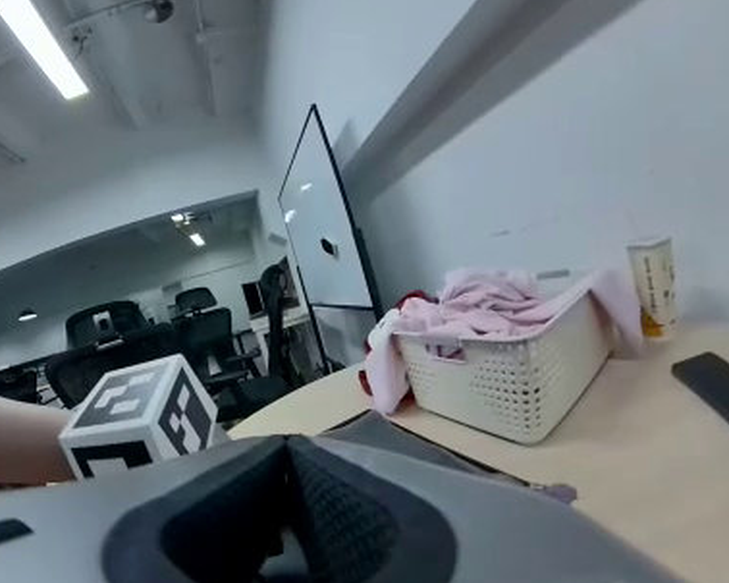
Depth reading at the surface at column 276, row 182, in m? It's 2.8 m away.
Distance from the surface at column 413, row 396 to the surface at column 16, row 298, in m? About 5.8 m.
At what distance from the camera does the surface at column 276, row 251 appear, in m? Close to 3.6 m.
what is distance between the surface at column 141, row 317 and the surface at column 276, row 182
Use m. The distance is about 2.2 m.
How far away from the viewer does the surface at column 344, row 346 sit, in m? Approximately 2.6 m.
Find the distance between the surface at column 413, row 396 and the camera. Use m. Looks like 0.5 m.
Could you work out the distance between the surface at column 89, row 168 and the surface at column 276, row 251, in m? approx 2.4 m
